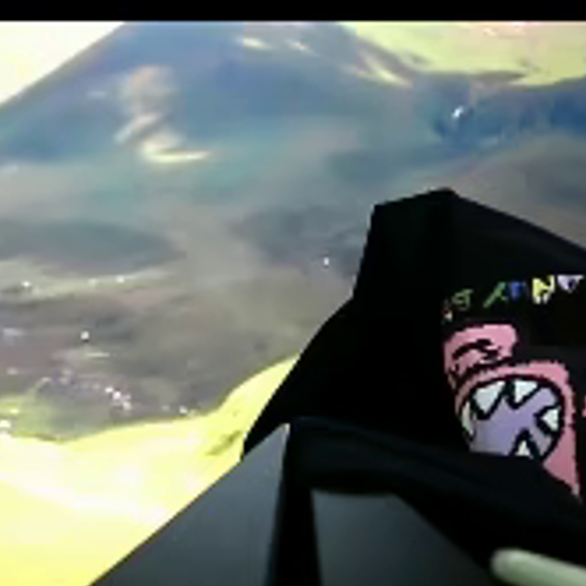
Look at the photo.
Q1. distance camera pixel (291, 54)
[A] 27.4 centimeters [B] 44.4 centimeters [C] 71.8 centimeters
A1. B

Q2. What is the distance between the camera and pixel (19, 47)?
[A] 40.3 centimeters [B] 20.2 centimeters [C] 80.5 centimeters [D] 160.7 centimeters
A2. A

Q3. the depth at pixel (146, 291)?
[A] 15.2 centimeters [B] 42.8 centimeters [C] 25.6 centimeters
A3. B

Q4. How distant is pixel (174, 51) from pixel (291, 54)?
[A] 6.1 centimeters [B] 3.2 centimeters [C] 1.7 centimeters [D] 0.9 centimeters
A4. A

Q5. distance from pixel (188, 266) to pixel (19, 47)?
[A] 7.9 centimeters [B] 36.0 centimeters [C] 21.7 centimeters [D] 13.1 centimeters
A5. D

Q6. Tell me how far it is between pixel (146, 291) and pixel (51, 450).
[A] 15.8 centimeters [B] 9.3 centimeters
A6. B

